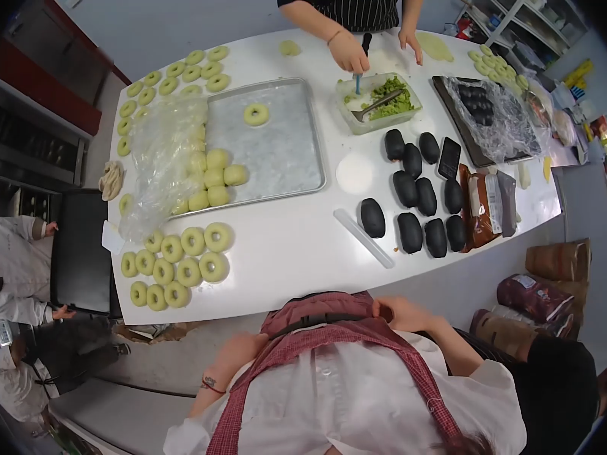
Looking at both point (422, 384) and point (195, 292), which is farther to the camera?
point (195, 292)

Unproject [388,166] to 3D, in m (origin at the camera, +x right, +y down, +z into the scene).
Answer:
(0.257, -0.183, 0.653)

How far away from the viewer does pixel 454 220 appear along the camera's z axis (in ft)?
2.041

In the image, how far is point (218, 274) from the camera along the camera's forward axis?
61.4cm

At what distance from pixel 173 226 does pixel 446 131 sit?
3.125 ft

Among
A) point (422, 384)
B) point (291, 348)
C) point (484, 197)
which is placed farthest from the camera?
point (484, 197)

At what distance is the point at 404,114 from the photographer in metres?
0.598

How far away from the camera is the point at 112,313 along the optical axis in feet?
2.260

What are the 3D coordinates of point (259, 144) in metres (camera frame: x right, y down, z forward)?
(-0.131, -0.253, 0.667)

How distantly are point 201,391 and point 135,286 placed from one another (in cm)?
46.3

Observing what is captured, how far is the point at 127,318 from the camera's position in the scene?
597 millimetres

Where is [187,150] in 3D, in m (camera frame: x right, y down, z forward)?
(-0.339, -0.227, 0.597)

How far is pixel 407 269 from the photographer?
0.621 meters

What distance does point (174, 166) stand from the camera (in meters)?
0.581

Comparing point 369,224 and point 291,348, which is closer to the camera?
point 291,348

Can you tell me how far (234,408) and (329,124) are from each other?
717 mm

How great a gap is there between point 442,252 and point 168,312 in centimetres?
84.4

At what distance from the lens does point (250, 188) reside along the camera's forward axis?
2.141 feet

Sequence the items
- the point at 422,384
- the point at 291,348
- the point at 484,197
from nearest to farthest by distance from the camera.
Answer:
1. the point at 422,384
2. the point at 291,348
3. the point at 484,197

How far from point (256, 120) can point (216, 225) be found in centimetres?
34.4

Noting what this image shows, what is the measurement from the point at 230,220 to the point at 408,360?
56.3cm

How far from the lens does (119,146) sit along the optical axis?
2.074 feet

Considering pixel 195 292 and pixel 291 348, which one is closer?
pixel 291 348
